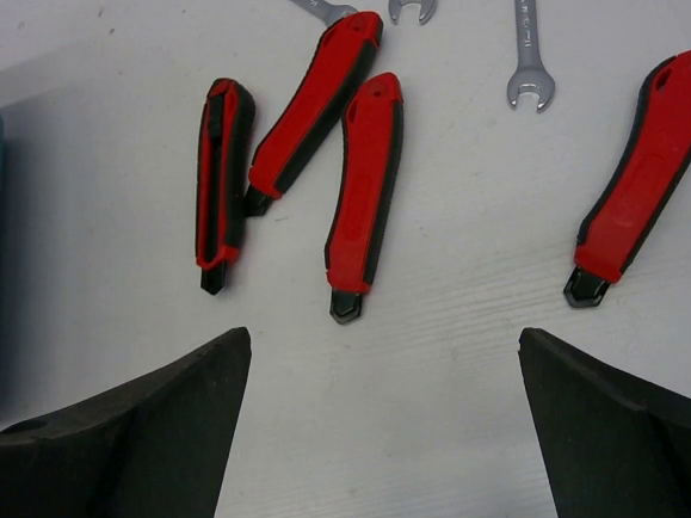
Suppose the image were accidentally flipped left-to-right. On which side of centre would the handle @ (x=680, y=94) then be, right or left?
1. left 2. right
1
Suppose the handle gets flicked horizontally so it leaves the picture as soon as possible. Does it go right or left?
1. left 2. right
2
